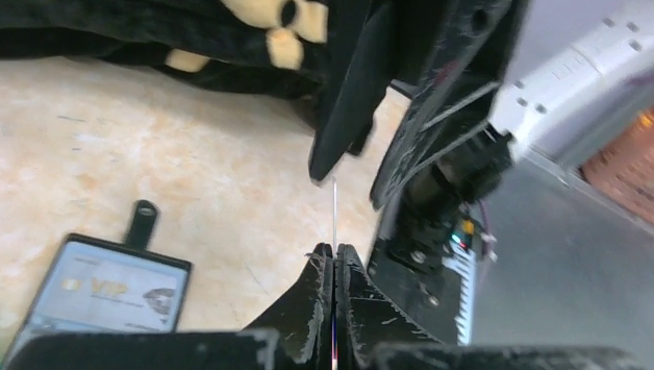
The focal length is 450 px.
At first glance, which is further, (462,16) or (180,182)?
(180,182)

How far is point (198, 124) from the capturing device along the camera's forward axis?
0.510 metres

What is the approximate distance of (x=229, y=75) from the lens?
52.2 centimetres

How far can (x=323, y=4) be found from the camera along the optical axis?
0.504m

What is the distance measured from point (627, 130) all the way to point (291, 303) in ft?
2.771

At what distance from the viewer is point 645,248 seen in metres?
0.763

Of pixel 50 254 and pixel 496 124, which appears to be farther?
pixel 496 124

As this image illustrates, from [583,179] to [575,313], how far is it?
0.333 meters

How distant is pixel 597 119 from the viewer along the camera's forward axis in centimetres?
74.8

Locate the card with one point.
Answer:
[334,207]

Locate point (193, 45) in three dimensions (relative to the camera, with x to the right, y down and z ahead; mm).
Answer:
(-133, -139, 453)

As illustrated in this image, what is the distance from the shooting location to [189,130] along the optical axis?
0.498 meters

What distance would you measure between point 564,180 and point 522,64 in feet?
0.731

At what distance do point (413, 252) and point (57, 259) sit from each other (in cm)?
34.8

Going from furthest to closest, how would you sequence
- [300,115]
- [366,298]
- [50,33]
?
[300,115]
[50,33]
[366,298]

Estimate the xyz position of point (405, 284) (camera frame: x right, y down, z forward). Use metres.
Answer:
(0.086, 0.108, 0.486)

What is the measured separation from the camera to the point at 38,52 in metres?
0.462

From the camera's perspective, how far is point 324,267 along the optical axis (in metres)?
0.120
